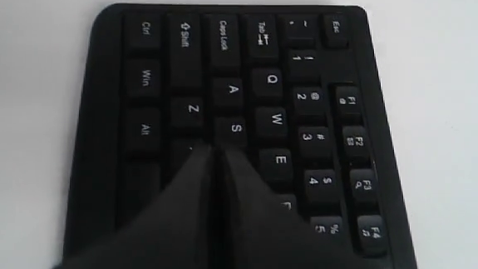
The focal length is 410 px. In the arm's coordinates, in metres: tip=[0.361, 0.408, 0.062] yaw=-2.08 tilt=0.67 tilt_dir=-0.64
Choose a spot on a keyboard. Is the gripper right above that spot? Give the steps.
Keyboard: at (277, 83)
Going straight down, the gripper lands at: (194, 201)
Offset right in the image ~ 0.036 m
Offset up in the image ~ 0.052 m
Image right, in the arm's axes = (cos(yaw), sin(yaw)) = (cos(-2.08), sin(-2.08)) = (-0.487, -0.873)
Image up, in the arm's axes = (-sin(yaw), cos(yaw)) = (0.873, -0.487)
Move = offset right * image right + offset up * image up = 0.036 * (-0.487, -0.873) + 0.052 * (0.873, -0.487) = (0.028, -0.057) m
Target = tip + move = (0.361, 0.408) + (0.028, -0.057) = (0.389, 0.351) m
Length of the move = sqrt(0.028**2 + (-0.057)**2) = 0.064 m
Lined up (within 0.02 m)? 0.064 >= 0.02, so no
